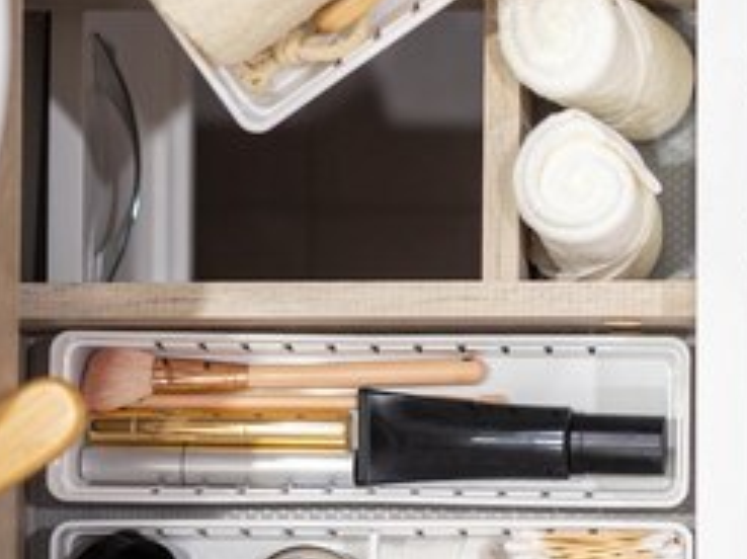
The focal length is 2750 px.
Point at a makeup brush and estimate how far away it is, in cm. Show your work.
Location: (220, 378)
Opposite edges: (83, 381), (487, 372)
Span in pixels = sqrt((487 - 83)^2 + (381 - 372)^2) = 404 px
True span ≈ 15.7 cm
Depth = focal length * true span / span in pixels = 2750 * 15.7 / 404 = 106.9 cm
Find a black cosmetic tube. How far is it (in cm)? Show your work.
Location: (499, 442)
Opposite edges: (359, 435), (666, 445)
Span in pixels = sqrt((666 - 359)^2 + (445 - 435)^2) = 307 px
True span ≈ 11.9 cm
Depth = focal length * true span / span in pixels = 2750 * 11.9 / 307 = 106.6 cm
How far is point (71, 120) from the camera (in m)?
1.214
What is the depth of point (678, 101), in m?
1.095
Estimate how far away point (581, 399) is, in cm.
110.0
